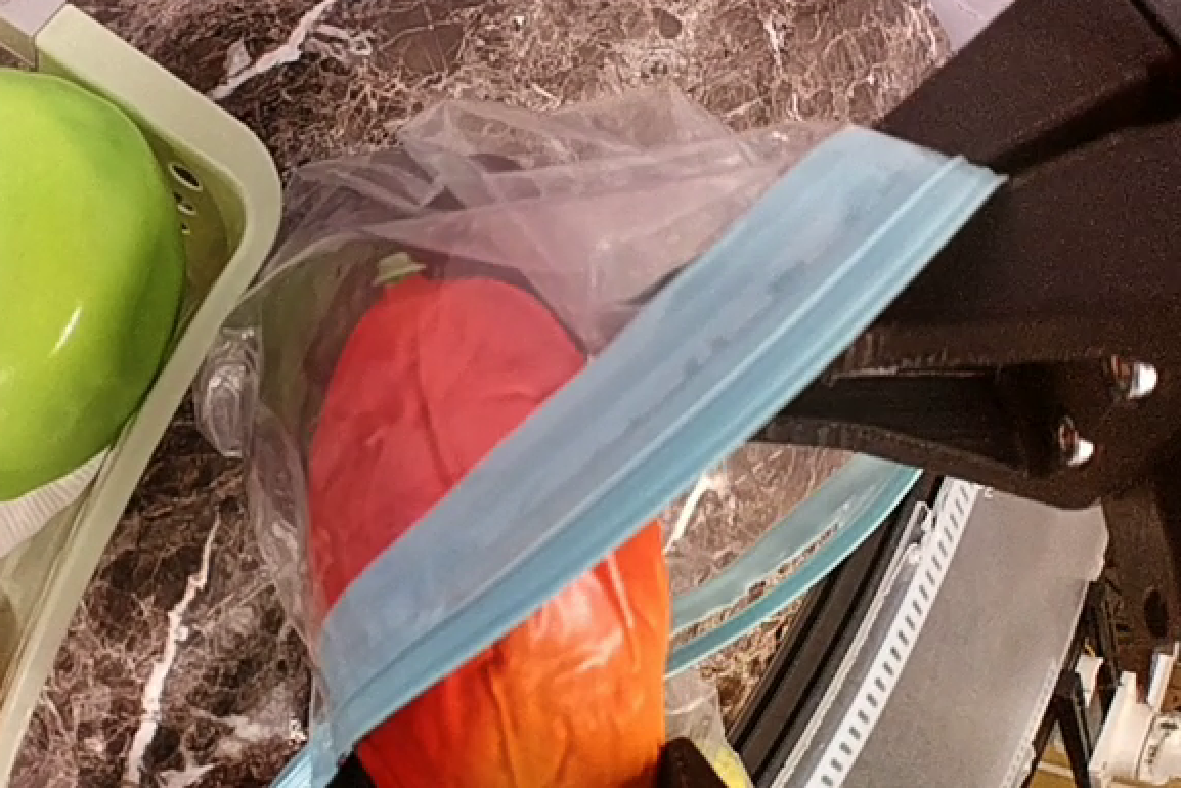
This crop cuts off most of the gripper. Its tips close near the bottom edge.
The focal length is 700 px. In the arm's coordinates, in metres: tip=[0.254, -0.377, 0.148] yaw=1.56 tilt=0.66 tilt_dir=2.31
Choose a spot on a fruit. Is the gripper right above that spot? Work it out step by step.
Fruit: pixel (27, 254)
Spot straight below the gripper: (525, 773)
Offset right in the picture: about -0.067 m
Offset up in the picture: about 0.077 m
Picture right, in the arm's axes = (cos(yaw), sin(yaw)) = (cos(1.56), sin(1.56)) = (0.011, 1.000)
Picture up, in the arm's axes = (-sin(yaw), cos(yaw)) = (-1.000, 0.011)
Move = offset right * picture right + offset up * picture up = -0.067 * (0.011, 1.000) + 0.077 * (-1.000, 0.011) = (-0.078, -0.066) m
Target = tip + move = (0.254, -0.377) + (-0.078, -0.066) = (0.176, -0.443) m
Distance to move = sqrt((-0.078)^2 + (-0.066)^2) = 0.102 m
Lined up (within 0.02 m)? 0.102 >= 0.02, so no
